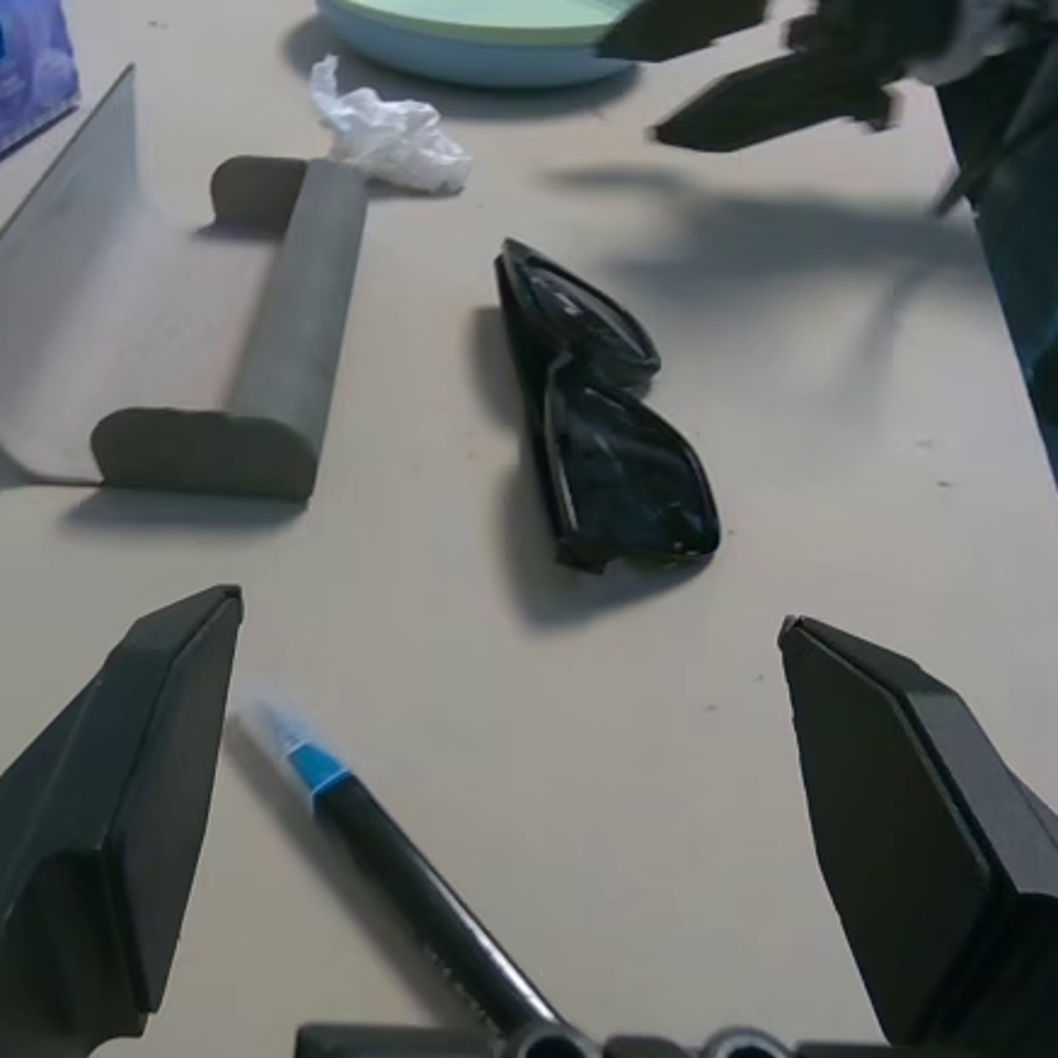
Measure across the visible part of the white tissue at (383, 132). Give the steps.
Physical size ≈ 7.1 cm
Endpoints: (312, 96), (467, 176)
Size in pixels = √((467 - 312)² + (176 - 96)²) = 174 px
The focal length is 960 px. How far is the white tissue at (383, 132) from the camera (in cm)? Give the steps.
Distance = focal length × physical size / size in pixels = 960 × 7.1 / 174 = 39.2 cm
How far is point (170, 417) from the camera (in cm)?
25.0
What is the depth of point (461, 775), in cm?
21.1
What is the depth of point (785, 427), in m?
0.309
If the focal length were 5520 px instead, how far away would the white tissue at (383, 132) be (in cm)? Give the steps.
Distance = focal length × physical size / size in pixels = 5520 × 7.1 / 174 = 225.2 cm
